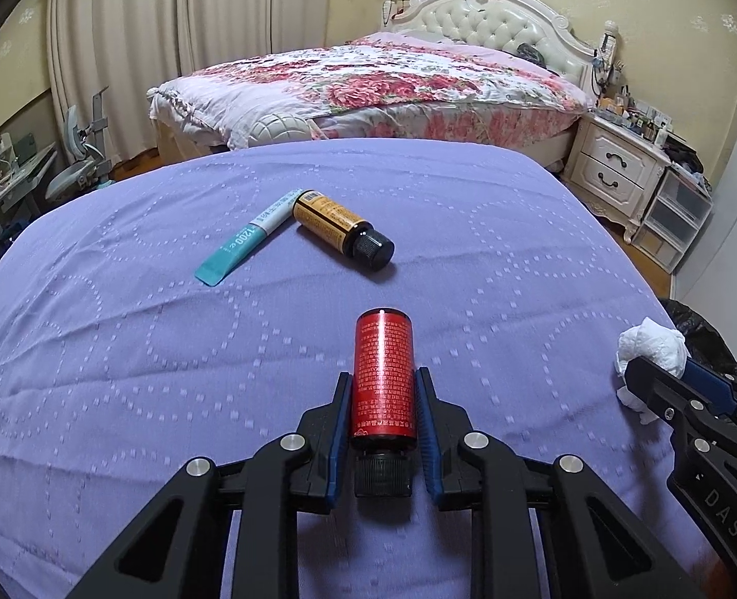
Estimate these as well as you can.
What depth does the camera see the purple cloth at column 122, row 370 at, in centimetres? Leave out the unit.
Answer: 12.8
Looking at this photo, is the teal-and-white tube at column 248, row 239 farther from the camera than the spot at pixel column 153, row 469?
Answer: Yes
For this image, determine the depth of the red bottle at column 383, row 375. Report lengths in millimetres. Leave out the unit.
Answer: 106
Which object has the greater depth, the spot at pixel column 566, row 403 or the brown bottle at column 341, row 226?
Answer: brown bottle at column 341, row 226
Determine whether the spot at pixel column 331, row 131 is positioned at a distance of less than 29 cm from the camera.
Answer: No
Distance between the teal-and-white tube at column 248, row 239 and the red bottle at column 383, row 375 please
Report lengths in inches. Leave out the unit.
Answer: 5.1
